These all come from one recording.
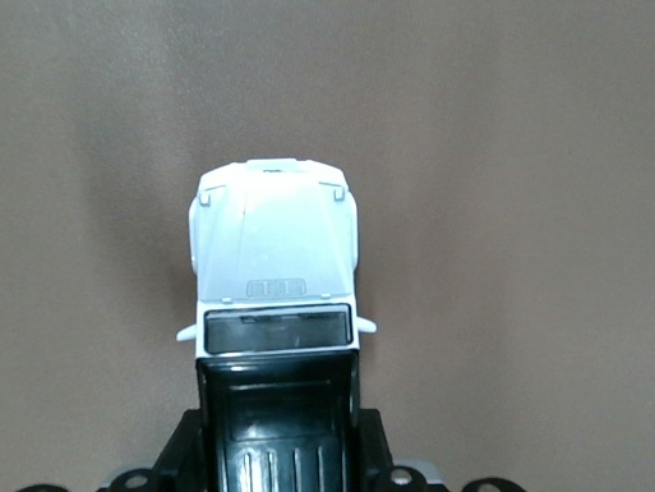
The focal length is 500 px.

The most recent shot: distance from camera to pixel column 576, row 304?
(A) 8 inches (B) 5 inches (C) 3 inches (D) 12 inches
(A)
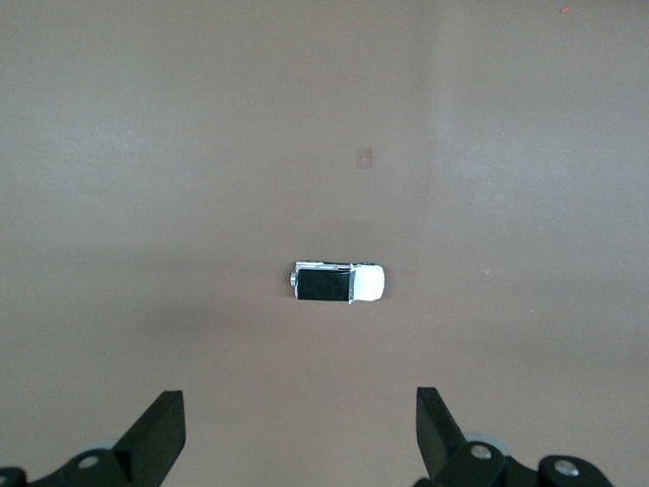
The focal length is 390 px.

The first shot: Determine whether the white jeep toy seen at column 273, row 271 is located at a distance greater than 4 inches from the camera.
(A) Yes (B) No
(A)
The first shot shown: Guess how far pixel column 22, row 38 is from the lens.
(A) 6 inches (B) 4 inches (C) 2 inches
(A)
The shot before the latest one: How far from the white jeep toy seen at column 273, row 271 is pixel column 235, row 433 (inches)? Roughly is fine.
2 inches.
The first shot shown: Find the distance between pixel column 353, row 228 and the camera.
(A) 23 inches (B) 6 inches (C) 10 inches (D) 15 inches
(B)
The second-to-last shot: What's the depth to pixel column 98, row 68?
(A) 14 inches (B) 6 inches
(B)
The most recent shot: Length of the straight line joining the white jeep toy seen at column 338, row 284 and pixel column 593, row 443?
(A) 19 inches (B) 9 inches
(A)
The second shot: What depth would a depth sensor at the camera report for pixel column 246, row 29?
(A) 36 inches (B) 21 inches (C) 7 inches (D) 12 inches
(B)
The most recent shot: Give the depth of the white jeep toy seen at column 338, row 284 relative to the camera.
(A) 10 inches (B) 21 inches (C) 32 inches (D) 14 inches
(B)
